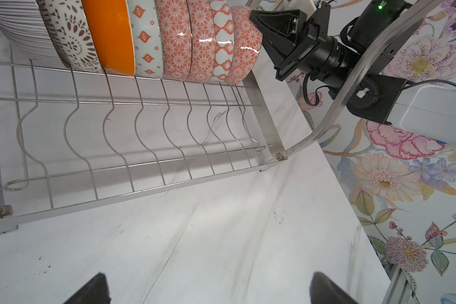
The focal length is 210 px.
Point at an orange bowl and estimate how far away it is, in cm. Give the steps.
Location: (104, 2)
Endpoints: (92, 35), (130, 28)
Span in pixels = √((130 − 92)² + (35 − 28)²) = 39 px
Physical span ≈ 3.9 cm
Distance = focal length × physical span ÷ span in pixels = 210 × 3.9 ÷ 39 = 21.0 cm
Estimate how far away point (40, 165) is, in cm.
23.6
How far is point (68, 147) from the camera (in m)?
0.256
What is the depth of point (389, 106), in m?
0.279
